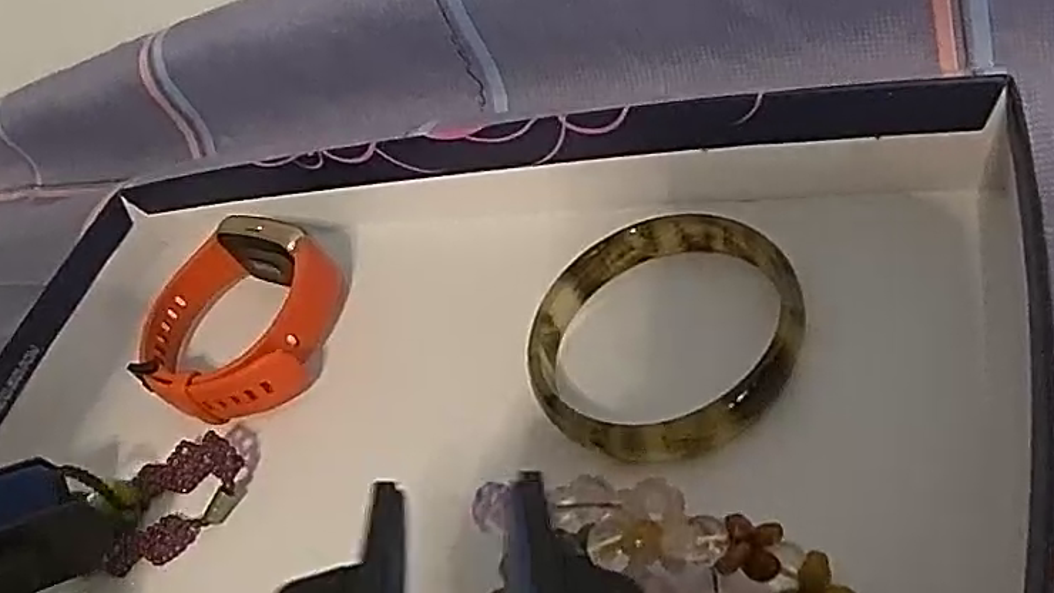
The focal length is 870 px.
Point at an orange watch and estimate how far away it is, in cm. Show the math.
Position in the image: (271, 372)
Opposite edges: (183, 412), (307, 234)
Apparent size = √((307 - 183)² + (412 - 234)²) = 217 px
Physical size ≈ 6.0 cm
Distance = focal length · physical size / apparent size = 870 · 6.0 / 217 = 24.1 cm
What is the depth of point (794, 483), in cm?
15.1
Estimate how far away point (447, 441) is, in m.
0.198
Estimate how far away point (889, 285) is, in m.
0.167
